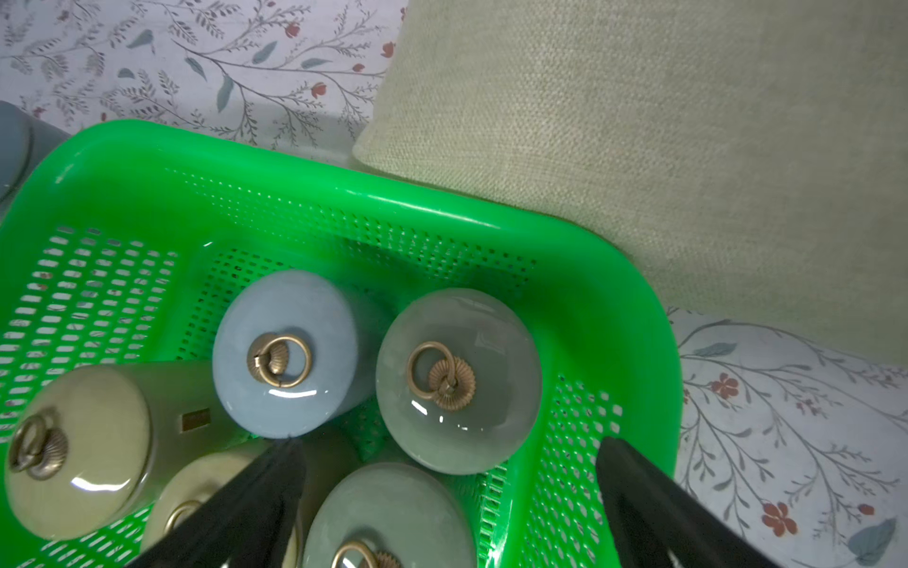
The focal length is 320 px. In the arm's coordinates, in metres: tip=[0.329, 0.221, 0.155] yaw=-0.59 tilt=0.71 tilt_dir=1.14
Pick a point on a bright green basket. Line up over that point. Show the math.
Bright green basket: at (152, 217)
Where the gripper would land: (466, 428)
Offset right in the image ≈ -0.248 m
Offset up in the image ≈ 0.124 m
Image right, in the arm's axes = (cos(yaw), sin(yaw)) = (cos(-0.59), sin(-0.59)) = (0.831, -0.556)
Image up, in the arm's axes = (-sin(yaw), cos(yaw)) = (0.556, 0.831)
Move = offset right × image right + offset up × image up = -0.248 × (0.831, -0.556) + 0.124 × (0.556, 0.831) = (-0.137, 0.241) m
Target = tip + move = (0.329, 0.221) + (-0.137, 0.241) = (0.192, 0.462) m
Distance to move = √((-0.137)² + 0.241²) = 0.277 m
Lined up before the move (within 0.02 m)? 0.277 ≥ 0.02, so no
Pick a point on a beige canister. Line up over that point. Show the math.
Beige canister: at (115, 427)
Where the gripper would land: (466, 428)
Offset right in the image ≈ -0.184 m
Offset up in the image ≈ -0.007 m
Image right, in the arm's axes = (cos(yaw), sin(yaw)) = (cos(-0.59), sin(-0.59)) = (0.831, -0.556)
Image up, in the arm's axes = (-sin(yaw), cos(yaw)) = (0.556, 0.831)
Move = offset right × image right + offset up × image up = -0.184 × (0.831, -0.556) + (-0.007) × (0.556, 0.831) = (-0.157, 0.096) m
Target = tip + move = (0.329, 0.221) + (-0.157, 0.096) = (0.172, 0.317) m
Distance to move = √((-0.157)² + 0.096²) = 0.184 m
Lined up before the move (within 0.02 m)? 0.184 ≥ 0.02, so no
